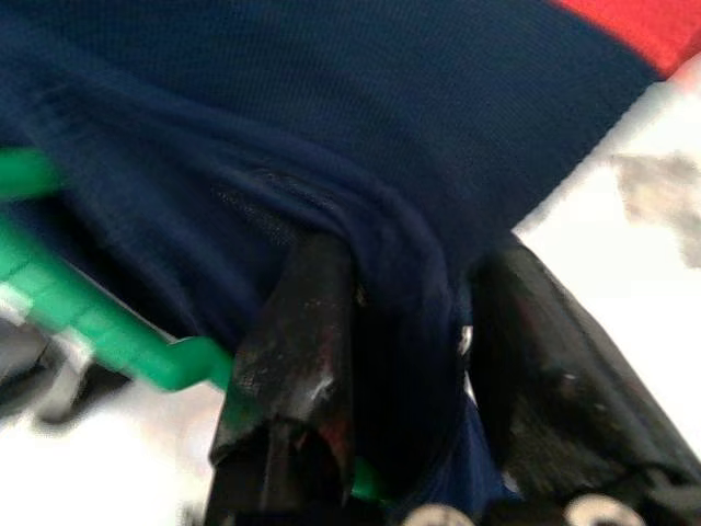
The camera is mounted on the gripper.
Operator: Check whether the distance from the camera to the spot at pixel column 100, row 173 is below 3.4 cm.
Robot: No
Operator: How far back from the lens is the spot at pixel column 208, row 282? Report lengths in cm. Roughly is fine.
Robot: The camera is 9 cm from the spot at pixel column 208, row 282.
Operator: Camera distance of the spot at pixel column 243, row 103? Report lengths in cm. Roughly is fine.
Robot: The depth is 7 cm.
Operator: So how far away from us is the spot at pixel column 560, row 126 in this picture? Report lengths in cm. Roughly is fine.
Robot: 6 cm or so.
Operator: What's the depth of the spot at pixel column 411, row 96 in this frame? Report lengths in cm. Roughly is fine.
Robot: The spot at pixel column 411, row 96 sits about 6 cm away.
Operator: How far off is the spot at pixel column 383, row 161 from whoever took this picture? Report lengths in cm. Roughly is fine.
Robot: Estimated at 7 cm.
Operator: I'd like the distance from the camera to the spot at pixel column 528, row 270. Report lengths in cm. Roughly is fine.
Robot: About 6 cm.
